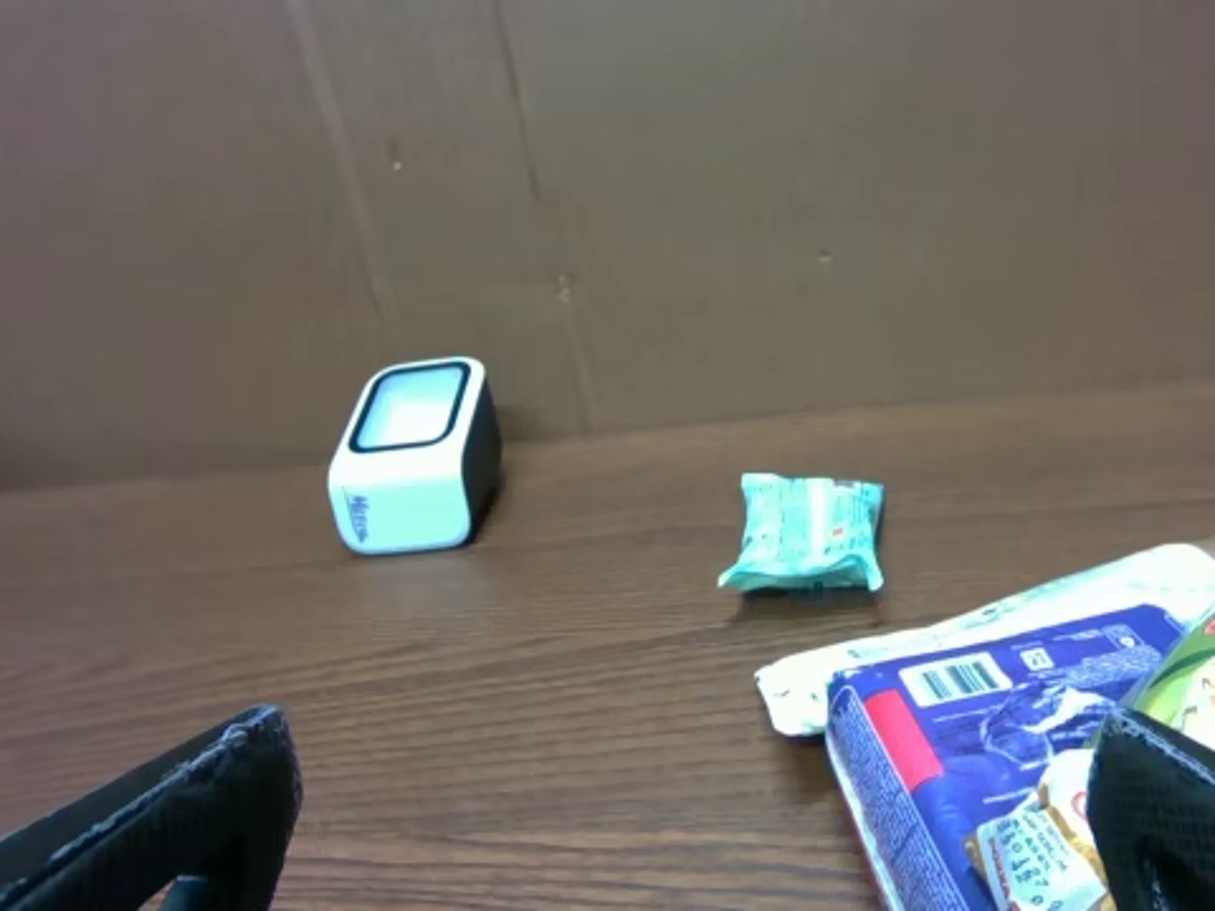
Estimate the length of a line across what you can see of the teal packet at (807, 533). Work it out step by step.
Real size ≈ 7.1 cm
Endpoints: (742, 533), (879, 533)
Apparent size = 879 − 742 = 137 px
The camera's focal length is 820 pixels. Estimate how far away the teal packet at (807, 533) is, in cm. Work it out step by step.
Distance = focal length × real size ÷ apparent size = 820 × 7.1 ÷ 137 = 42.5 cm
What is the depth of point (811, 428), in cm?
60.4
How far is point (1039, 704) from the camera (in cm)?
25.4
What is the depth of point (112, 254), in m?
0.65
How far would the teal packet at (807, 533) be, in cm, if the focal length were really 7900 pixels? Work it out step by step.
Distance = focal length × real size ÷ apparent size = 7900 × 7.1 ÷ 137 = 409.4 cm
